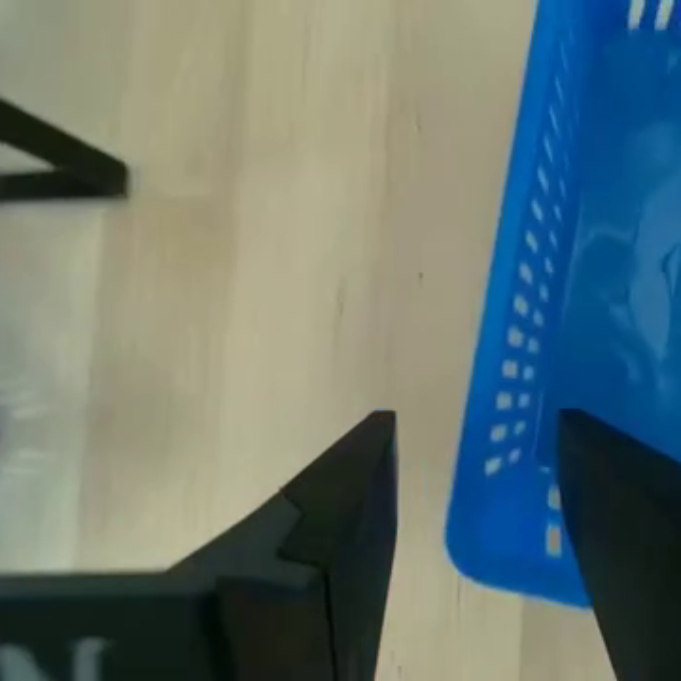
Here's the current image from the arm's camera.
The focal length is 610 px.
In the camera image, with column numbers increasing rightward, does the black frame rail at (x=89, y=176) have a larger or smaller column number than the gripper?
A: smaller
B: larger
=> A
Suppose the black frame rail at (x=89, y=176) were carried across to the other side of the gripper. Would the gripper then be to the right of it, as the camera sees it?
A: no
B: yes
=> A
